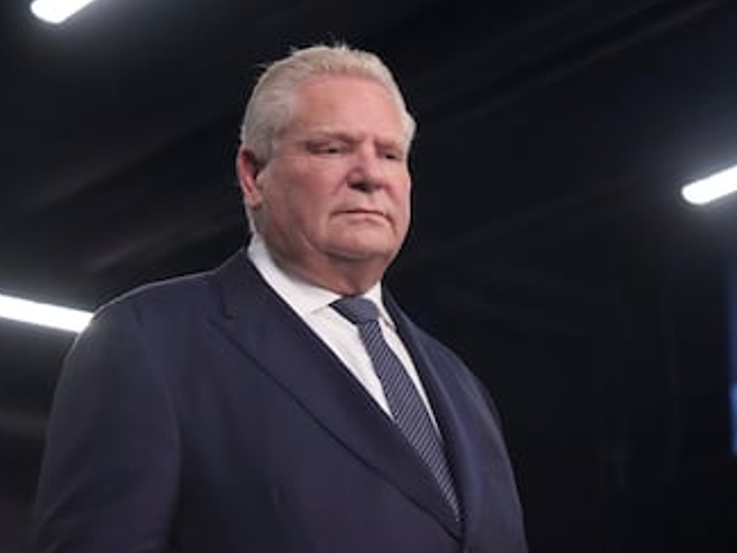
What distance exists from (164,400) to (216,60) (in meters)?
5.50

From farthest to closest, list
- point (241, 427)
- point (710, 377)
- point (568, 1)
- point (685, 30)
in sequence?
point (710, 377) → point (685, 30) → point (568, 1) → point (241, 427)

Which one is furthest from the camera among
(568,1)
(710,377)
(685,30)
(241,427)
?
(710,377)

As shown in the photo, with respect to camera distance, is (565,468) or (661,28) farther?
(565,468)

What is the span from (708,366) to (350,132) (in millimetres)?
7652

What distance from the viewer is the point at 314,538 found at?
1.71 metres

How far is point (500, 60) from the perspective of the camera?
6498mm

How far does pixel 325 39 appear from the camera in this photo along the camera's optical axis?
691 cm

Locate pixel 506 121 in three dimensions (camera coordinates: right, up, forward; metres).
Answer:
(0.59, 0.67, 8.36)

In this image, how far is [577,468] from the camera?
1013 cm

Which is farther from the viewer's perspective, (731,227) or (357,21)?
(731,227)

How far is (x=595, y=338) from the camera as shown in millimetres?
10193

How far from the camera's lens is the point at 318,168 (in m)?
1.90

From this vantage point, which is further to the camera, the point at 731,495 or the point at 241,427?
the point at 731,495

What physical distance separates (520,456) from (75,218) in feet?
10.5

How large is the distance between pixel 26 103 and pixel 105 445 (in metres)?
6.96

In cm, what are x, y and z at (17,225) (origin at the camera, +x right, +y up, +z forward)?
(-146, 21, 814)

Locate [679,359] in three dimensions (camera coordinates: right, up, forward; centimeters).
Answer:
(153, -41, 959)

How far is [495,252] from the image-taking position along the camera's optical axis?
9324mm

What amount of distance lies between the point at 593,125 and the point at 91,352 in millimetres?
7123

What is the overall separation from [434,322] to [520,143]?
1.45 m

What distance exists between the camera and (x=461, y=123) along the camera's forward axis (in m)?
7.23

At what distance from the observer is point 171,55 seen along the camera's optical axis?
8.10 metres
